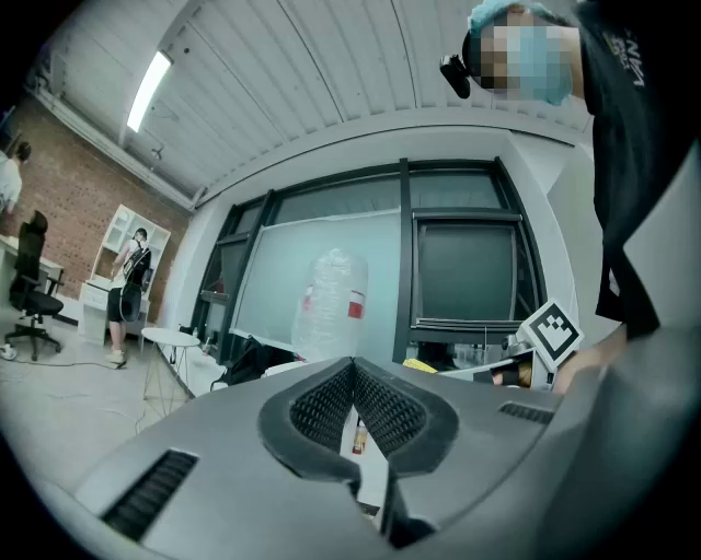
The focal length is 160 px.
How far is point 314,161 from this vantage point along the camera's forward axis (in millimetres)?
1677

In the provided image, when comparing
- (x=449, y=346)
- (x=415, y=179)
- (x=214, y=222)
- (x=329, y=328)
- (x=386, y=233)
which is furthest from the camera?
(x=214, y=222)

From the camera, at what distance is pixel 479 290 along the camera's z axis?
3.489 feet

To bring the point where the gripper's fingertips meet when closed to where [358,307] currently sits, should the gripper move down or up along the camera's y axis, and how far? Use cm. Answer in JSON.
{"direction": "down", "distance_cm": 7.1}

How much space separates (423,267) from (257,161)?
2.540 meters

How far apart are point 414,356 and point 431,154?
189.0 cm

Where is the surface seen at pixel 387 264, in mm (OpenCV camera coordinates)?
(288, -107, 1281)

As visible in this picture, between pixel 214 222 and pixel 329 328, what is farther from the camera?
pixel 214 222

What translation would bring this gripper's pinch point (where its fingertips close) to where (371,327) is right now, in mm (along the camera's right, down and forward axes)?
(146, 311, 1056)

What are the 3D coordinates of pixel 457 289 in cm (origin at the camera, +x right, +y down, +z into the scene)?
(80.2, 8.8, 111.9)

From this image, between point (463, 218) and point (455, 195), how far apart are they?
0.475 m

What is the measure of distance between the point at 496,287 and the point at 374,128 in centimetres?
183.5

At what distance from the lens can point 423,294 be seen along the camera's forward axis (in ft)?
3.900

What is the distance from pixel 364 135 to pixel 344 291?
1.686 m

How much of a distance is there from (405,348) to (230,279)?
2.275m

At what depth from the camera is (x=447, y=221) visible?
1186 mm

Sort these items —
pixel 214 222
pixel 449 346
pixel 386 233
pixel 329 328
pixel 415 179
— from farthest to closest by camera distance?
1. pixel 214 222
2. pixel 415 179
3. pixel 386 233
4. pixel 449 346
5. pixel 329 328

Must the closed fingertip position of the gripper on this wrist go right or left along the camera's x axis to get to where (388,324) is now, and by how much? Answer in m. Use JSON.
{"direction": "right", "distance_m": 0.258}

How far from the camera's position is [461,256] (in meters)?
1.161

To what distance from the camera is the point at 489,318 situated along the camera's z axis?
99.4 cm

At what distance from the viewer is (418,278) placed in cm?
110.9

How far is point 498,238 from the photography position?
1.081 m

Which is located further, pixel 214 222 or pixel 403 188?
pixel 214 222

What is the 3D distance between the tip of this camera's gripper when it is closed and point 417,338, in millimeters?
1003

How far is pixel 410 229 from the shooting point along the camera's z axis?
3.950 ft

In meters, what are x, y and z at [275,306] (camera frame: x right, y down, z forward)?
(-0.740, 0.289, 1.535)
